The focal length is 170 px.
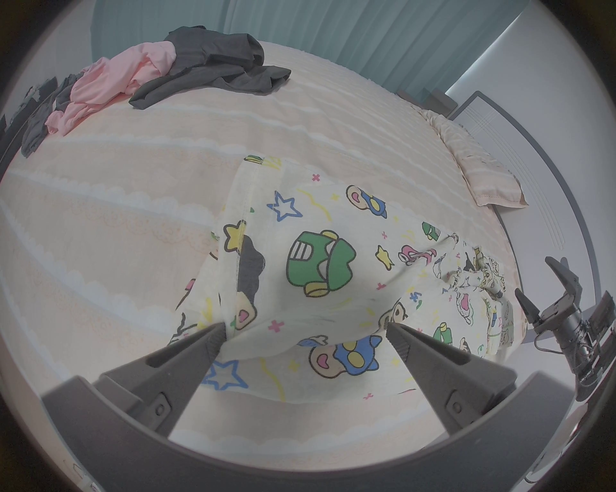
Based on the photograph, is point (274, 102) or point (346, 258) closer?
point (346, 258)

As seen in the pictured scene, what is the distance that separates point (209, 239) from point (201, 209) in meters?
0.026

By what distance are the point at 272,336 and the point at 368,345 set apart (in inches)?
2.76

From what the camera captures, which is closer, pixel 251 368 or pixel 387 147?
pixel 251 368

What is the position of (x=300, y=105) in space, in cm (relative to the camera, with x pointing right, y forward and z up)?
(-1.1, 22.1, 22.9)

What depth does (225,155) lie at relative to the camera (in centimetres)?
13.6

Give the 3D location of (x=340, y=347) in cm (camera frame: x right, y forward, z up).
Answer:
(2.2, 9.9, -6.7)

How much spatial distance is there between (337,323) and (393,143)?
357 mm

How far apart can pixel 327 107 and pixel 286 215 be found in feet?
0.891

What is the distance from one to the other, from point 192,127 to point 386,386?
1.026 feet

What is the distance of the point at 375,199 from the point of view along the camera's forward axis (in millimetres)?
161

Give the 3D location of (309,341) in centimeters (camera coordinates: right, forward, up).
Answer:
(0.2, 9.3, -5.9)

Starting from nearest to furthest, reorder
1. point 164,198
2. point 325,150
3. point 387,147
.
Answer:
point 164,198 → point 325,150 → point 387,147

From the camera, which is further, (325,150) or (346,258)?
(325,150)

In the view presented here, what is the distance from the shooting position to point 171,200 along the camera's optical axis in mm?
105

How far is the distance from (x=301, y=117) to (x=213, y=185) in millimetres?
176

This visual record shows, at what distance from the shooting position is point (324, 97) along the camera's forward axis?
0.271m

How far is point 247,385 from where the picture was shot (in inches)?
2.88

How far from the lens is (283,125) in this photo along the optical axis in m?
0.183

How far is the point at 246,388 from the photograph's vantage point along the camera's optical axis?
0.072m

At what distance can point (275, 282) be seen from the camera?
0.102m

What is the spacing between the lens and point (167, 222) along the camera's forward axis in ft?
0.325

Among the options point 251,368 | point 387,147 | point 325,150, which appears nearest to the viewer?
point 251,368
